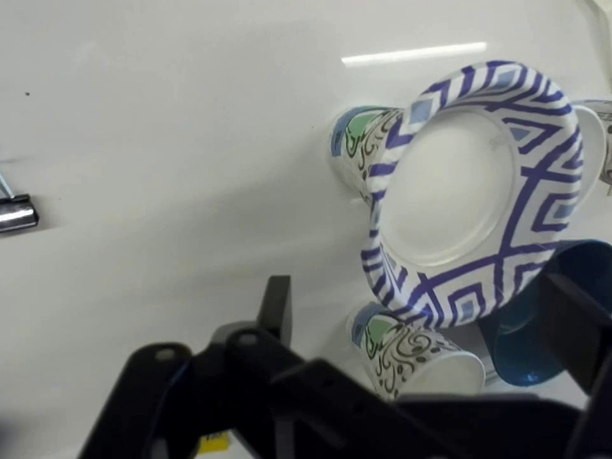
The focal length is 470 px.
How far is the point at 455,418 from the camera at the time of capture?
8.9cm

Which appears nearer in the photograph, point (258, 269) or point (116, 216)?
point (116, 216)

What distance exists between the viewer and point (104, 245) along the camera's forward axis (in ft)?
1.102

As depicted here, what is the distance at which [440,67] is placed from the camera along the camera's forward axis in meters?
0.375

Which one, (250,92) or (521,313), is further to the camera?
(521,313)

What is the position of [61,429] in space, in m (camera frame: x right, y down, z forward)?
(-0.194, 0.159, 0.382)

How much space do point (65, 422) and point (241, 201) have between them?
0.741 feet

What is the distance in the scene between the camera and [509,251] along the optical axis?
0.927 ft

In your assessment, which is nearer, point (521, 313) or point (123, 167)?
point (123, 167)

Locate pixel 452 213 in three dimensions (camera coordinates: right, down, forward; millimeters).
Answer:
(96, -11, 303)

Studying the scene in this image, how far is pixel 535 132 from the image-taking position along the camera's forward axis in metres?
0.255

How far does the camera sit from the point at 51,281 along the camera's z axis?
33.3cm

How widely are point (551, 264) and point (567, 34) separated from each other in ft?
0.819

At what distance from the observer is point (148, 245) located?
13.66 inches

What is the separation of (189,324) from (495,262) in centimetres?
24.3

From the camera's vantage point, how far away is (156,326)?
0.376 m

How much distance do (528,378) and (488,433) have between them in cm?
47.2
